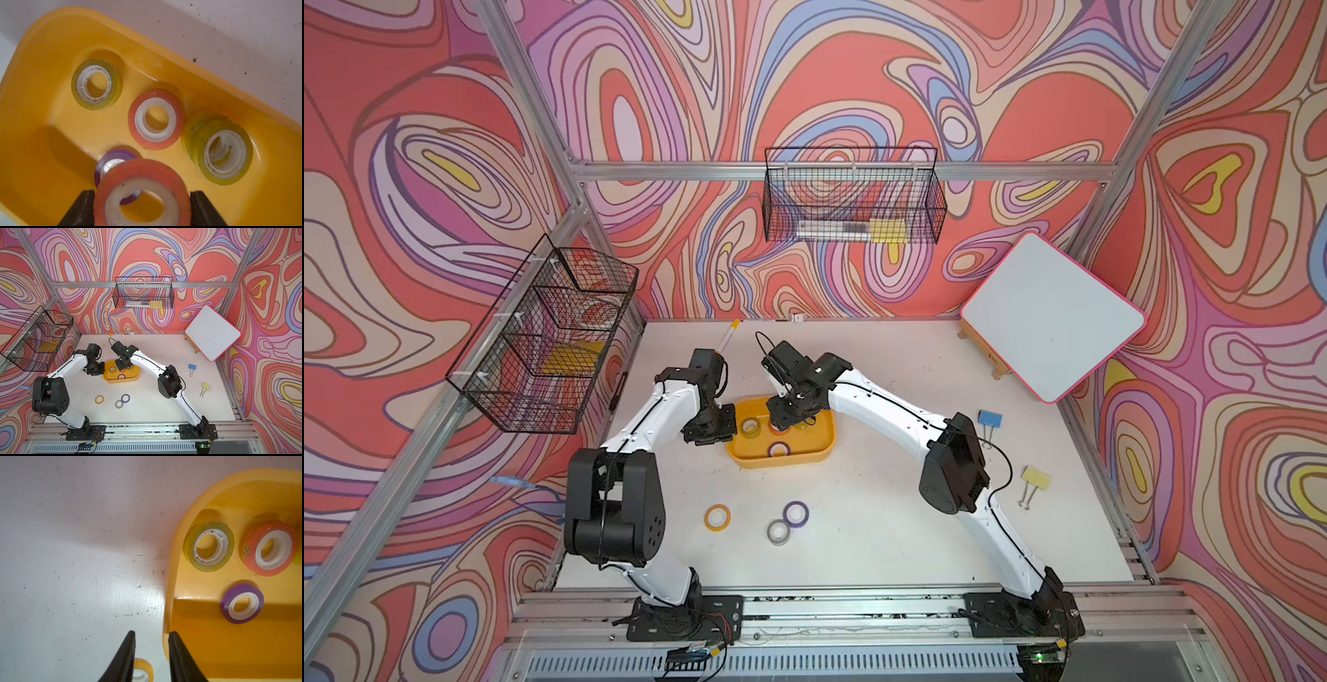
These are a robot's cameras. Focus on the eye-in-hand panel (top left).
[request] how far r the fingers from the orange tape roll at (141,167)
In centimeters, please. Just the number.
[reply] 2.2
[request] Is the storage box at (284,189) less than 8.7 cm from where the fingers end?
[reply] No.
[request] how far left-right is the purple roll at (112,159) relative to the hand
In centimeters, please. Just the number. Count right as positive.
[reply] -3.8
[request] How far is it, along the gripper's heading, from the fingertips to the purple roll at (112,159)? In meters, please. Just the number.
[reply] 0.078
